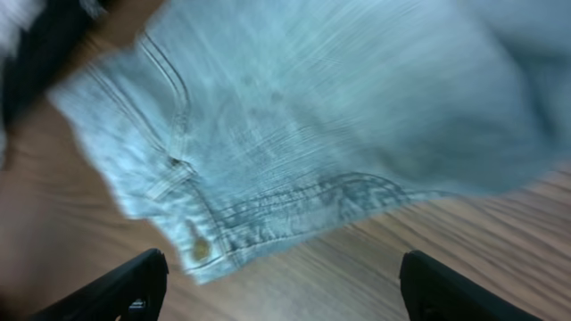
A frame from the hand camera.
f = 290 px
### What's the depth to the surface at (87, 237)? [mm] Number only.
323

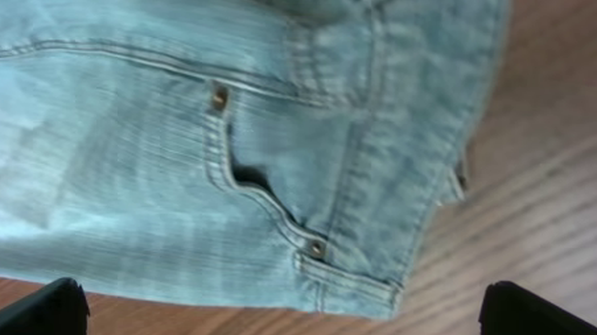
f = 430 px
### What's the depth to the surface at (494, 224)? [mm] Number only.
232

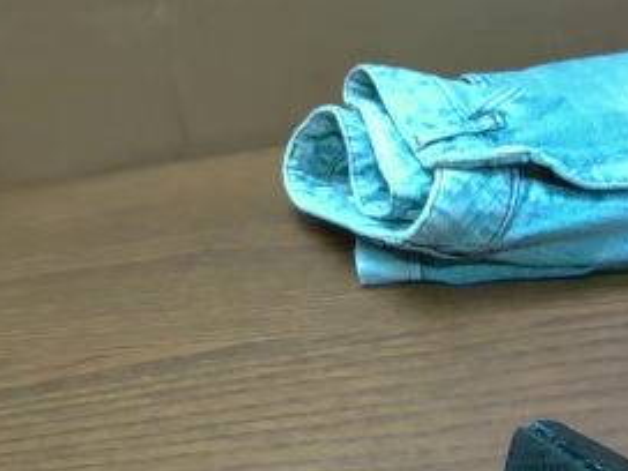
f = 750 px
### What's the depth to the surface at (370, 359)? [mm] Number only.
395

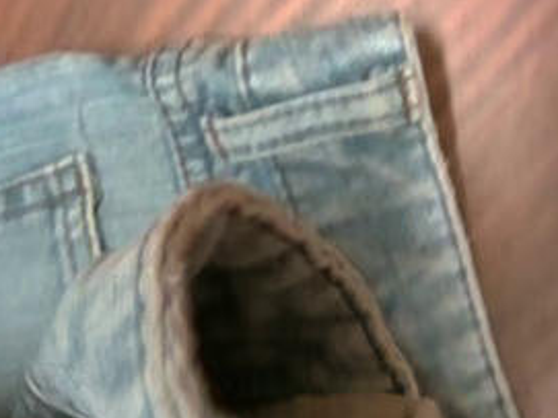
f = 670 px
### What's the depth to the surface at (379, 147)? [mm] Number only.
170

